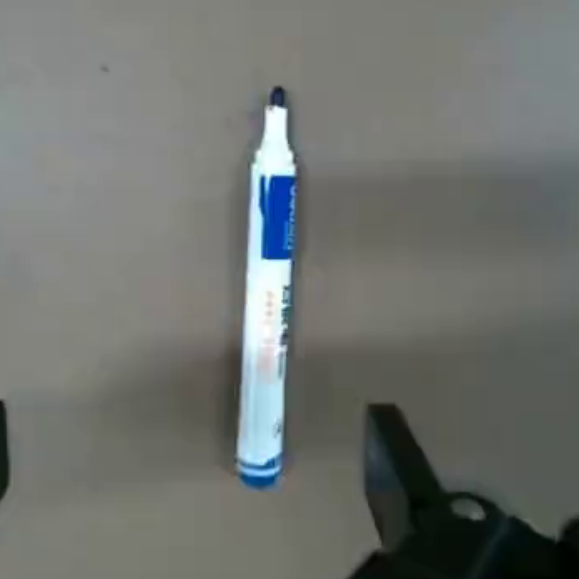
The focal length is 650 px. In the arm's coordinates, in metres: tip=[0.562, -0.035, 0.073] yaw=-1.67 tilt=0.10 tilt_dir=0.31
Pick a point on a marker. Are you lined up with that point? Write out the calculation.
Marker: pixel (265, 300)
Where the gripper would land: (212, 342)
Offset right in the picture ≈ 0.019 m
Offset up in the picture ≈ 0.016 m
Picture right, in the arm's axes = (cos(yaw), sin(yaw)) = (cos(-1.67), sin(-1.67)) = (-0.099, -0.995)
Picture up, in the arm's axes = (-sin(yaw), cos(yaw)) = (0.995, -0.099)
Move = offset right × picture right + offset up × picture up = 0.019 × (-0.099, -0.995) + 0.016 × (0.995, -0.099) = (0.014, -0.020) m
Goal = tip + move = (0.562, -0.035) + (0.014, -0.020) = (0.576, -0.055) m
Distance to move = √(0.014² + (-0.020)²) = 0.024 m
Lined up (within 0.02 m)? 0.024 ≥ 0.02, so no
